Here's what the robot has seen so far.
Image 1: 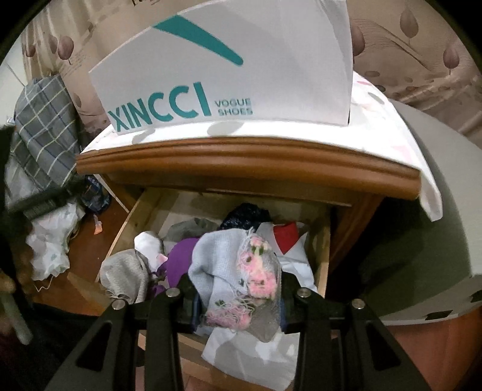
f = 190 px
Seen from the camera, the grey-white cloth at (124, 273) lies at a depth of 22 centimeters.
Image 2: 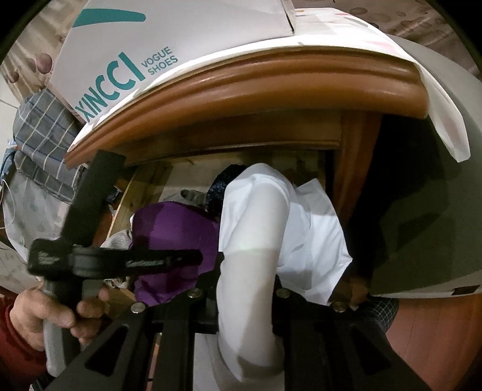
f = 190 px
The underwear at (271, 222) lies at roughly 10 centimeters from the camera.
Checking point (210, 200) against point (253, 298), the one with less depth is point (253, 298).
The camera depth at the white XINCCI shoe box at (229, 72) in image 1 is 12 centimeters.
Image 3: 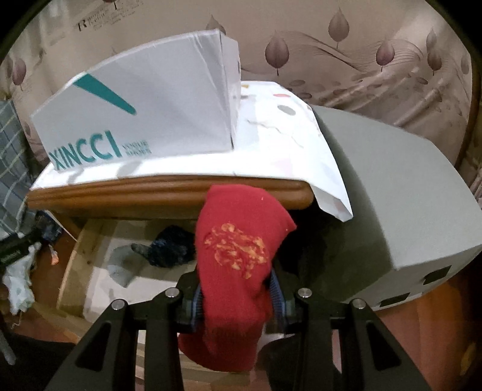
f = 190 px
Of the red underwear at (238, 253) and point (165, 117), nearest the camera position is the red underwear at (238, 253).
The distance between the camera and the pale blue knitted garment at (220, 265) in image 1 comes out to 9 centimeters.
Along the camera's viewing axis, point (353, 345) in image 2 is 4 centimeters out.
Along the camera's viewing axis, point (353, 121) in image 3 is 32 centimeters out.
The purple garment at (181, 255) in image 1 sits 25 centimeters from the camera.
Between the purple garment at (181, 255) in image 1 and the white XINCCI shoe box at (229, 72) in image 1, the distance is 23 centimeters.
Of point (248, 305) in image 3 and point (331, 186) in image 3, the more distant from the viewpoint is point (331, 186) in image 3.
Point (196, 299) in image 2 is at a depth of 8 centimeters.
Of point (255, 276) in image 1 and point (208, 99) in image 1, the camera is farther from point (208, 99) in image 1.
